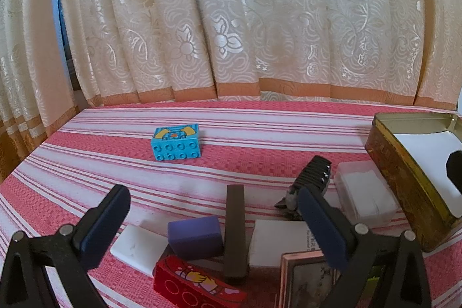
<question>How wide is the blue brick seen at x=170, y=143 from the gripper's point of view, in m?</question>
<answer>The blue brick seen at x=170, y=143 measures 0.064 metres across.</answer>
<question>how far apart the purple block seen at x=192, y=238 and the blue brick seen at x=170, y=143
Use m.</question>
<answer>The actual distance between the purple block seen at x=192, y=238 and the blue brick seen at x=170, y=143 is close to 0.149 metres.</answer>
<question>Compare the depth of the blue brick seen at x=170, y=143 and the purple block seen at x=192, y=238; which is closer to the camera?</question>
<answer>Between the blue brick seen at x=170, y=143 and the purple block seen at x=192, y=238, the lens is nearest to the purple block.</answer>
<question>What's the depth of the dark brown bar seen at x=235, y=258 in this frame, in m?</question>
<answer>The dark brown bar seen at x=235, y=258 has a depth from the camera of 0.122 metres.</answer>
